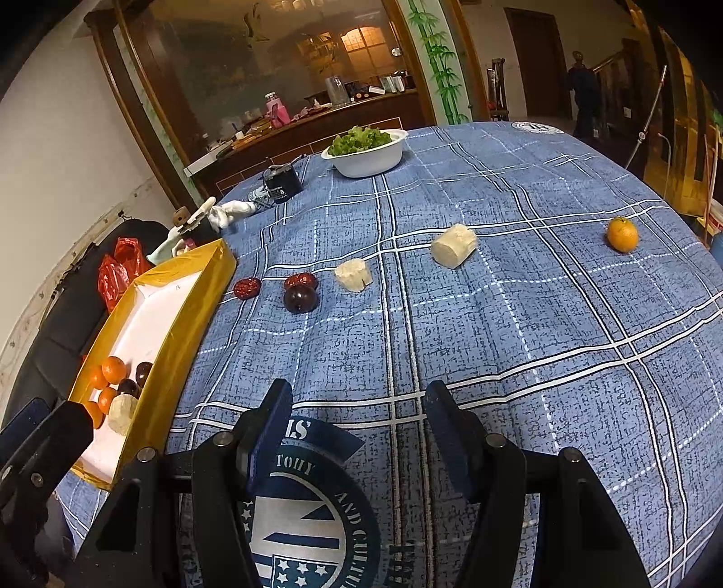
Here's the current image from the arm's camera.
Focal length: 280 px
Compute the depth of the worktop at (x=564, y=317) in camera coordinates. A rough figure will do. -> 150 mm.
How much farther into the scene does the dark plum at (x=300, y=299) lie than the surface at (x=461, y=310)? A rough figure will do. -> 41 mm.
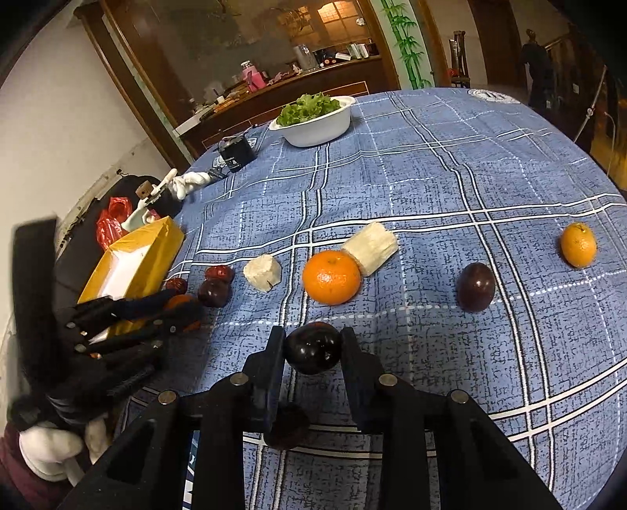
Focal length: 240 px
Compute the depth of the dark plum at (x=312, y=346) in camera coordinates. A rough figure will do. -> 103 mm.
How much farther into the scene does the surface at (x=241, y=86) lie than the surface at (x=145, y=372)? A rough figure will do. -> 899 mm.
